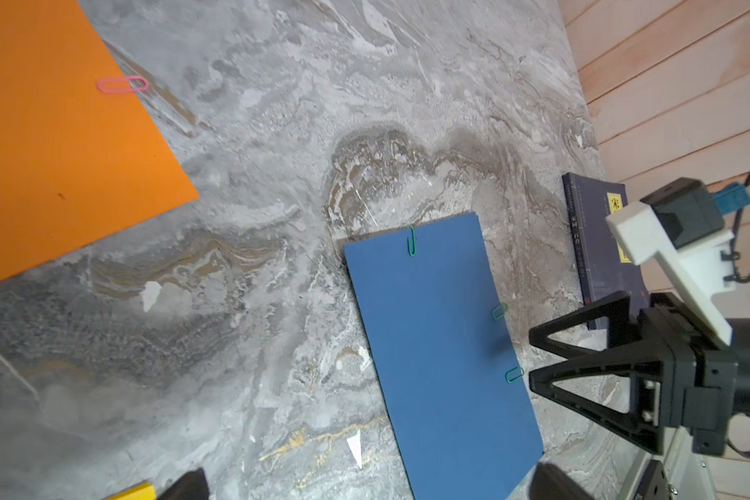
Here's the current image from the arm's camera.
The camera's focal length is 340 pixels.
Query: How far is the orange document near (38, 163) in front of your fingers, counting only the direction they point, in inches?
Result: 3.1 in.
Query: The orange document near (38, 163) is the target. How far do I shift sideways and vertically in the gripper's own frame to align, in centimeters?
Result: Left: 13.2 cm, up: 7.1 cm.
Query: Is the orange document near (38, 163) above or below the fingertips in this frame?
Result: Above.
